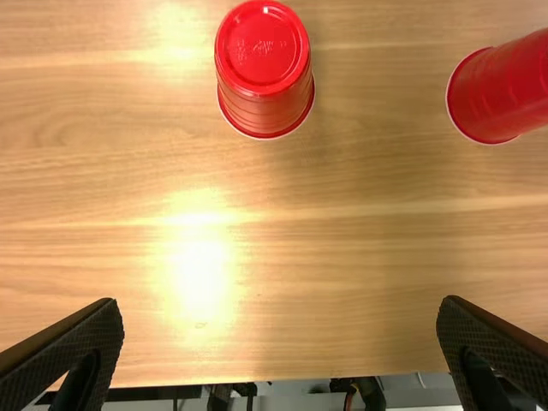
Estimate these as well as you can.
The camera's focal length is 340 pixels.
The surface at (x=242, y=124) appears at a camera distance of 303 mm.
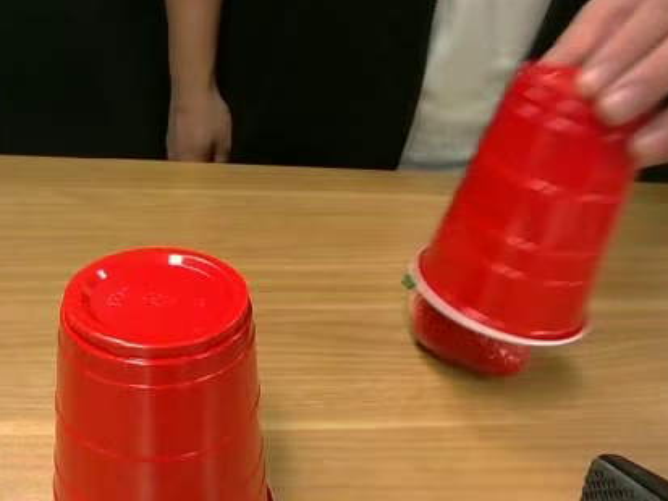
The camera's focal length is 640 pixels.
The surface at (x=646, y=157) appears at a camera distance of 276 mm.
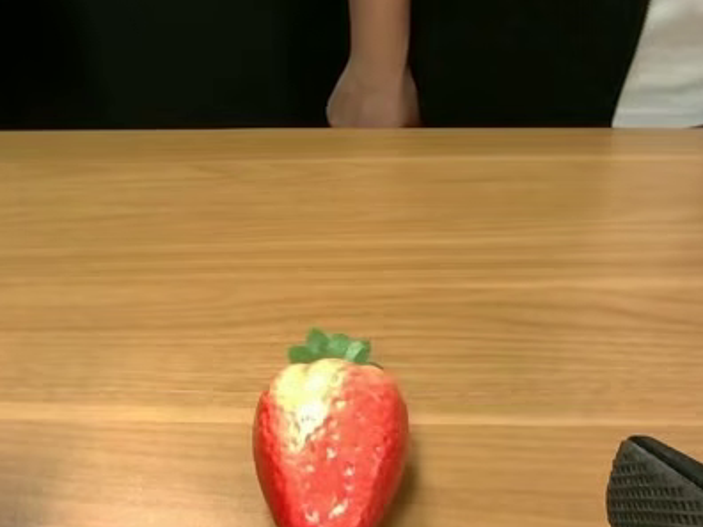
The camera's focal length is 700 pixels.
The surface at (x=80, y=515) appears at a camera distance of 266 mm.
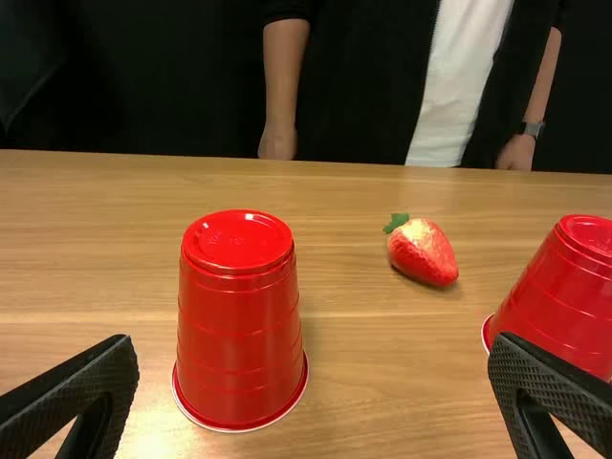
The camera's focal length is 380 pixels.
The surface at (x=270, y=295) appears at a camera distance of 207 mm.
